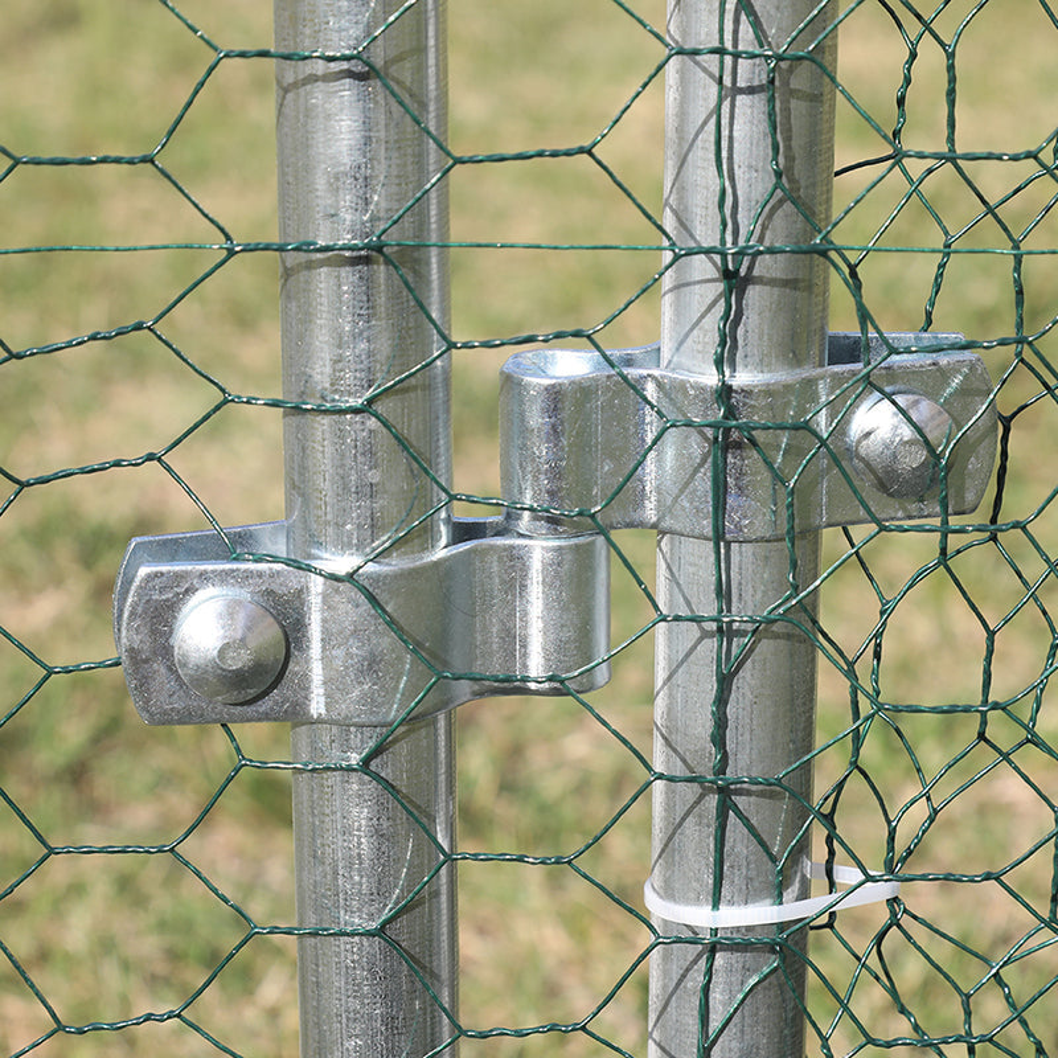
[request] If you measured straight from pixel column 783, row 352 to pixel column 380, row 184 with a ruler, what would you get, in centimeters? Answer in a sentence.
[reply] The direct distance between pixel column 783, row 352 and pixel column 380, row 184 works out to 6.4 cm.
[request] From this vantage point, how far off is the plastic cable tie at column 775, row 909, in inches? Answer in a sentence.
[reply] The depth of the plastic cable tie at column 775, row 909 is 14.7 in.
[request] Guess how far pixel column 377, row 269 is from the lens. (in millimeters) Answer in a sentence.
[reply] In camera coordinates, pixel column 377, row 269 has a depth of 337 mm.
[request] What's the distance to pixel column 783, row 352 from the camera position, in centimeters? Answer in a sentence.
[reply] From the lens, pixel column 783, row 352 is about 35.1 cm away.
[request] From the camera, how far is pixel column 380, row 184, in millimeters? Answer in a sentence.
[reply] Pixel column 380, row 184 appears at a camera distance of 334 mm.
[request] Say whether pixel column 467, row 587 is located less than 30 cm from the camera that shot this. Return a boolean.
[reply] False
